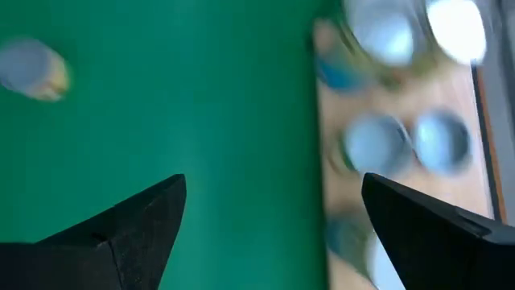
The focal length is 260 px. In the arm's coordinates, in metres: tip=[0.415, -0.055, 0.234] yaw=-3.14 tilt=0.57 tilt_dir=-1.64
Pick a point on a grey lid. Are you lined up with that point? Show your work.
Grey lid: at (24, 53)
Going straight down, the gripper lands at: (257, 197)
Error right in the picture: about -0.279 m
Error up in the picture: about 0.164 m
Picture right, in the arm's axes = (cos(yaw), sin(yaw)) = (cos(-3.14), sin(-3.14)) = (-1.000, -0.002)
Picture up, in the arm's axes = (-sin(yaw), cos(yaw)) = (0.002, -1.000)
Move = error right * picture right + error up * picture up = -0.279 * (-1.000, -0.002) + 0.164 * (0.002, -1.000) = (0.279, -0.163) m
New position = tip + move = (0.415, -0.055) + (0.279, -0.163) = (0.694, -0.218) m
Length of the move = sqrt(0.279^2 + (-0.163)^2) = 0.323 m
Lined up (within 0.02 m)? 0.323 >= 0.02, so no
